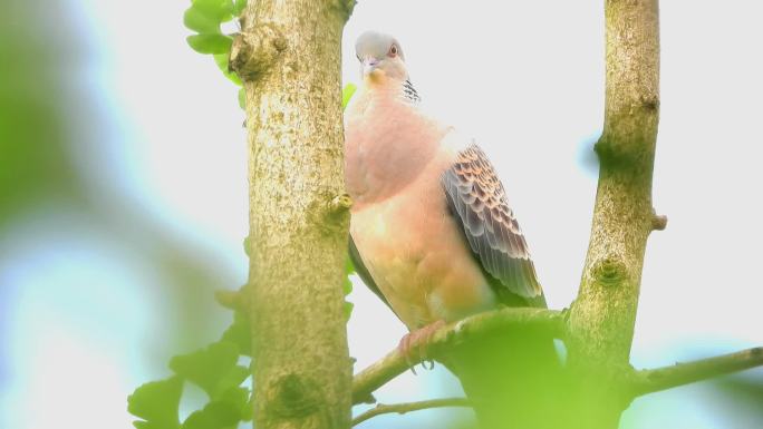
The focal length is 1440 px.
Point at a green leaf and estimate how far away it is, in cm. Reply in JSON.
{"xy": [210, 367], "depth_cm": 101.8}
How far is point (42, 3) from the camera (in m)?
0.922
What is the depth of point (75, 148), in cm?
92.1
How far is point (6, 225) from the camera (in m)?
0.921
